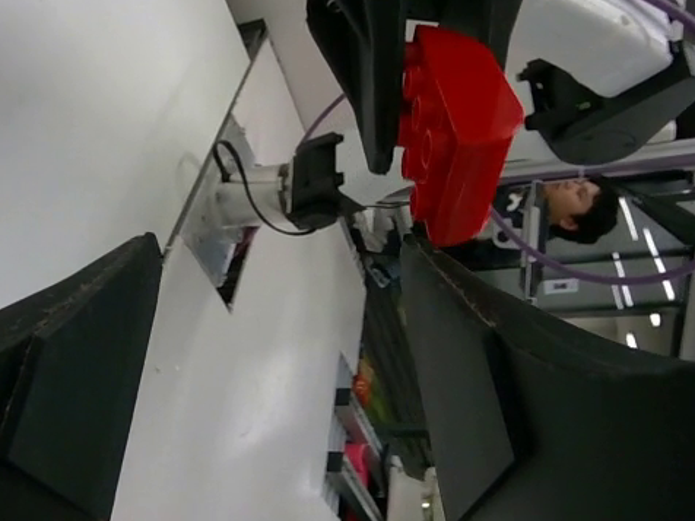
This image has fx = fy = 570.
the red curved lego at (x=462, y=118) separation from fingertips - 0.06 m
